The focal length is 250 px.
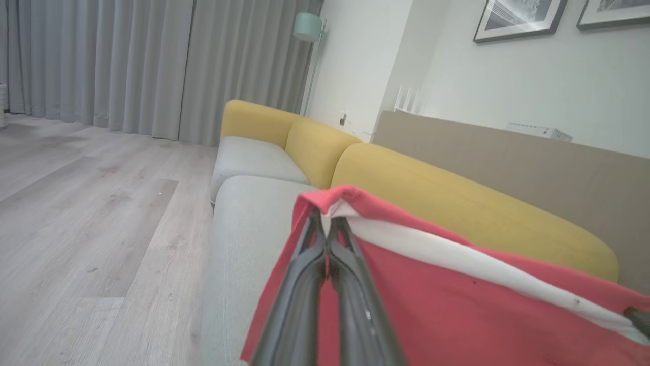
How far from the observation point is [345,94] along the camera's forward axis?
7.190 feet

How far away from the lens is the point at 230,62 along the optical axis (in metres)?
2.96

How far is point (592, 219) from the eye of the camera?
657 millimetres

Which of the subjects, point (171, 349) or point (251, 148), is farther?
point (251, 148)

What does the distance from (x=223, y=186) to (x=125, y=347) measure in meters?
0.73

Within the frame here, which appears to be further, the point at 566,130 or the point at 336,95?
the point at 336,95

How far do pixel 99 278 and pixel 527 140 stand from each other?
1625 mm

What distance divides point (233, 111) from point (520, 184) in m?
2.33

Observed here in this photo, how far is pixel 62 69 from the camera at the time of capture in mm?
2387

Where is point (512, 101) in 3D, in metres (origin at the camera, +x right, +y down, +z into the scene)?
(0.906, -0.445, 1.166)

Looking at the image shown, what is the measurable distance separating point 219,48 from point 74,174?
2091 millimetres

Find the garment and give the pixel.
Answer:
[457, 305]

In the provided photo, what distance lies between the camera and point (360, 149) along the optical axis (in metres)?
1.33

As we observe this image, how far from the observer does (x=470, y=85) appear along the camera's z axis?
138.2cm

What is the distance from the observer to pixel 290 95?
335.3 cm

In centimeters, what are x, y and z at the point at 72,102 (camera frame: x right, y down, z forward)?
(-273.7, -99.5, 254.9)

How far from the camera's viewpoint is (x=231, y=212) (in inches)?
36.38

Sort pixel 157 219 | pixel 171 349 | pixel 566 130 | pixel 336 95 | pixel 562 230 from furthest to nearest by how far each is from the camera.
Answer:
pixel 336 95 → pixel 157 219 → pixel 566 130 → pixel 171 349 → pixel 562 230
